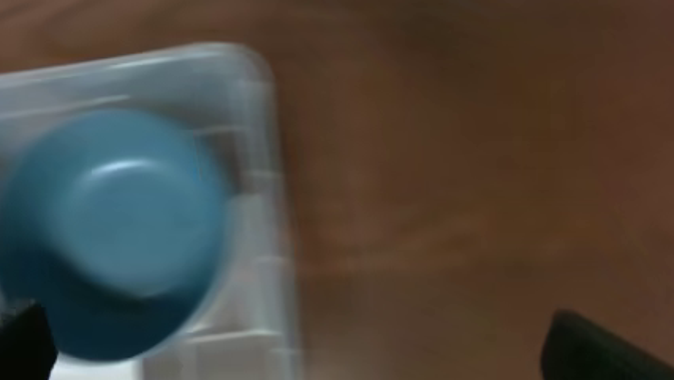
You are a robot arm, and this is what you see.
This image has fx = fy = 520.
Input: Range to point (8, 0) (cm)? Return JSON.
Output: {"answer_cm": 45.9}
Input: Range to point (113, 167) (cm)? Return JSON.
Output: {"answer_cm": 39.6}
Input: Range to point (113, 34) (cm)? Return JSON.
Output: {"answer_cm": 45.7}
Input: Range to point (157, 262) (cm)? Return JSON.
Output: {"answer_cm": 39.7}
Input: Range to point (277, 79) (cm)? Return JSON.
Output: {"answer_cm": 45.4}
Input: Range to point (396, 171) (cm)? Return JSON.
Output: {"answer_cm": 44.4}
Input: Quick one: depth of point (568, 148) (cm)? Return JSON.
Output: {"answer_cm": 45.1}
Input: Can you measure point (396, 171) to point (277, 79) (cm)? Return JSON.
Output: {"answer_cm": 13.3}
